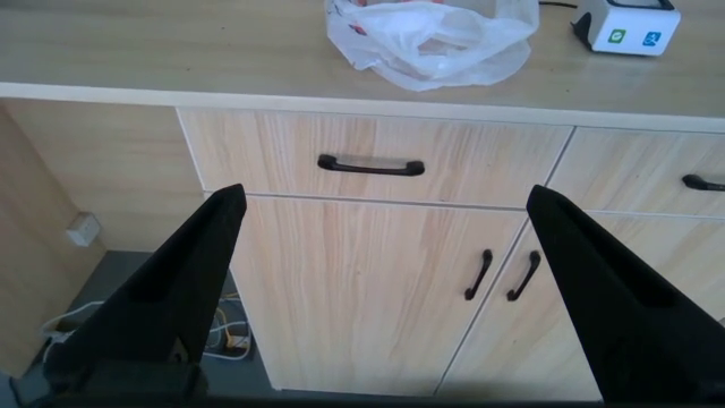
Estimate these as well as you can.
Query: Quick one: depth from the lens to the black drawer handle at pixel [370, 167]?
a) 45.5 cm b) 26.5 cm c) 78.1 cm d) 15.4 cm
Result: a)
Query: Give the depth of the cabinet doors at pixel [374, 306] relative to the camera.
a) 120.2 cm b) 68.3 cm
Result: b)
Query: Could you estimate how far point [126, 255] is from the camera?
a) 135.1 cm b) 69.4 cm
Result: a)
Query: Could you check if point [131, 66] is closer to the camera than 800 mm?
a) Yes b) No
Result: a)
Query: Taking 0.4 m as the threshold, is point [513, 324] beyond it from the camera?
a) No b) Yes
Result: b)
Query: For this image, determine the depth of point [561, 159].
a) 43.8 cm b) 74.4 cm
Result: a)
